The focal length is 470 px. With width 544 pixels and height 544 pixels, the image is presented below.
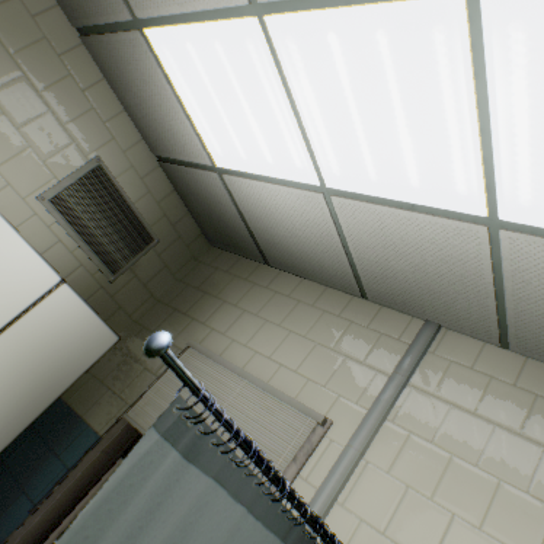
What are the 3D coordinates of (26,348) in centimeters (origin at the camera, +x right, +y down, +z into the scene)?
(-142, 44, 303)

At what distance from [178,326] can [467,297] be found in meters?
2.32

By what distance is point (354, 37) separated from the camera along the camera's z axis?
69.9 inches

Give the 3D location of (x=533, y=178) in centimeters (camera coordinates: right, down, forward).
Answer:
(102, -37, 167)

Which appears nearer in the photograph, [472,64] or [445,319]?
[472,64]

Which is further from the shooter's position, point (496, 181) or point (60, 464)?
point (60, 464)

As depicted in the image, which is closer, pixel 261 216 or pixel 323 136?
pixel 323 136

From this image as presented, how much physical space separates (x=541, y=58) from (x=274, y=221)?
2.17m

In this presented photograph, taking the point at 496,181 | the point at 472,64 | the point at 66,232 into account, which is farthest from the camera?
the point at 66,232

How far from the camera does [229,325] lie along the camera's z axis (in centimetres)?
367

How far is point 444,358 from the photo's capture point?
2724 mm

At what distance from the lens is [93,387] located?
3.76 meters

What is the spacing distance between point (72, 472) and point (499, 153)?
315 centimetres

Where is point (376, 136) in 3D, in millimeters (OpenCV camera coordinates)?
(487, -633, 2074)

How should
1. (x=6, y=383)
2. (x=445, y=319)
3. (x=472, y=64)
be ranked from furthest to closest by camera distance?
(x=6, y=383) → (x=445, y=319) → (x=472, y=64)

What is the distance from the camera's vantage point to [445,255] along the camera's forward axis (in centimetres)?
234

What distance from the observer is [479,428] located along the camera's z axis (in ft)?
7.76

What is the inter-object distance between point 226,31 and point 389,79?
91cm

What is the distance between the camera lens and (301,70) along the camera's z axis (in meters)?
2.10

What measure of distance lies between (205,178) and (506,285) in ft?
7.46

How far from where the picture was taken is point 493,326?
250cm

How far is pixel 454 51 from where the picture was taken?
5.02 ft

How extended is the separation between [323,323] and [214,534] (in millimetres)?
2247
